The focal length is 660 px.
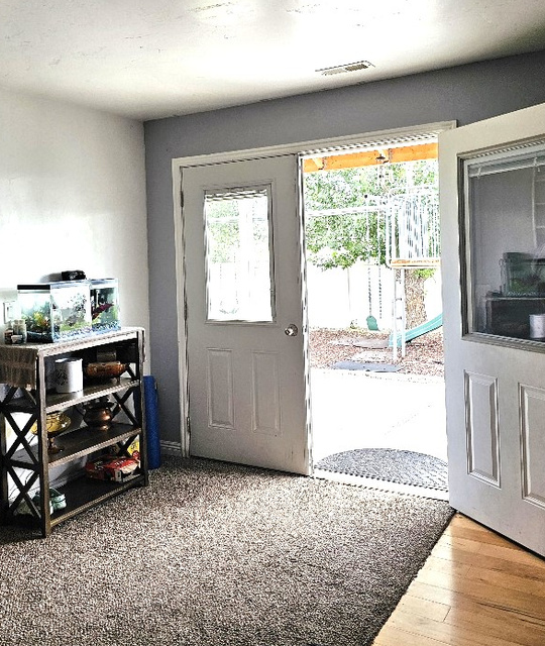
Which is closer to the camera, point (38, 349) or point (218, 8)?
point (218, 8)

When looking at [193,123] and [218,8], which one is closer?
[218,8]

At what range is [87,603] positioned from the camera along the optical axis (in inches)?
108

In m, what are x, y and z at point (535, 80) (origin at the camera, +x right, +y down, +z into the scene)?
(1.34, -1.23, 3.38)

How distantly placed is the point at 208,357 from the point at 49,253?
4.22ft

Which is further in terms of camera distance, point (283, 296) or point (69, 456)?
point (283, 296)

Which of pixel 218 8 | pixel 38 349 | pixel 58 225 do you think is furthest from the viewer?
pixel 58 225

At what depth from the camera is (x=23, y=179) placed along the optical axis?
382cm

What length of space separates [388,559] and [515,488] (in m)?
0.71

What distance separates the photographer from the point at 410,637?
8.00 feet

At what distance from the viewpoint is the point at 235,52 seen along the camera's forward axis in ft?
10.6

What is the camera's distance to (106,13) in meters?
2.62

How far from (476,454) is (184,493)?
176 cm

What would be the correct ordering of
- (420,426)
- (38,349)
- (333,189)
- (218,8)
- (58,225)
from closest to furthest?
(218,8) < (38,349) < (58,225) < (420,426) < (333,189)

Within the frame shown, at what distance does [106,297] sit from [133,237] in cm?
72

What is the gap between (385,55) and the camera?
3356 millimetres

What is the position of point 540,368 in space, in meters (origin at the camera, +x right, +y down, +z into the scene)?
(1.21, 0.21, 2.98)

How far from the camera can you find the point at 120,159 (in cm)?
453

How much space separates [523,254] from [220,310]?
2.11 m

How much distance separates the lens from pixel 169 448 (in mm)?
4848

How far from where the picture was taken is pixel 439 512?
11.9ft

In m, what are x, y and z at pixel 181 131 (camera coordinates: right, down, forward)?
(-0.64, -1.33, 4.61)

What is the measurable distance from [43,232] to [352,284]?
6.92m
